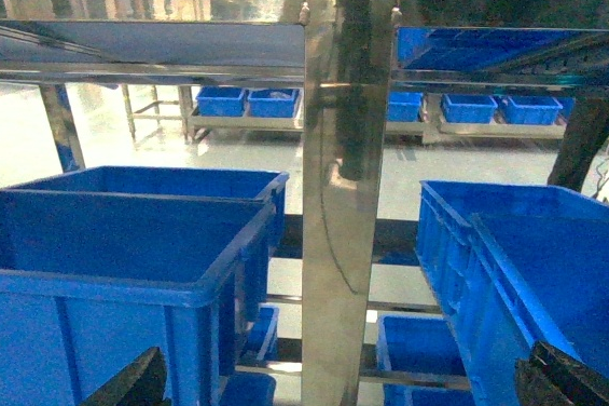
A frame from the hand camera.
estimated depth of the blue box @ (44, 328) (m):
0.397
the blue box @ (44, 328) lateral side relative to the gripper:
left
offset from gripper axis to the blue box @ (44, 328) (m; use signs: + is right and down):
(-0.250, 0.191)
